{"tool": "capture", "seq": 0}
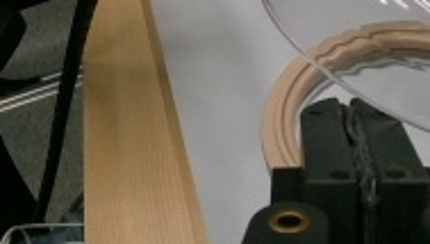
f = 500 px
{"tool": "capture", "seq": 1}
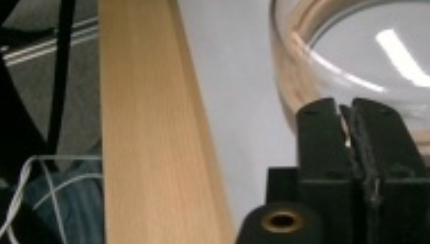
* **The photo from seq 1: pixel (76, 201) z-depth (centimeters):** 31
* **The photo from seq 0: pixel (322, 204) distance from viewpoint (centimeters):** 8
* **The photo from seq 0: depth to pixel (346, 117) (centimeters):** 11
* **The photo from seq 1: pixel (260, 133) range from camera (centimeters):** 25
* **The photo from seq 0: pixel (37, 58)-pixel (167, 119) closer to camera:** pixel (167, 119)
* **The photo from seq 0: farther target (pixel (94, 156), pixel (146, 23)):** pixel (146, 23)
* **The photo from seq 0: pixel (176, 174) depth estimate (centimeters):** 28
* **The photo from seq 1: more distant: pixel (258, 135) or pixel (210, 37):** pixel (210, 37)
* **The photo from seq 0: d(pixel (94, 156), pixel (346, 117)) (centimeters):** 22
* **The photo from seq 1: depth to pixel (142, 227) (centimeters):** 25
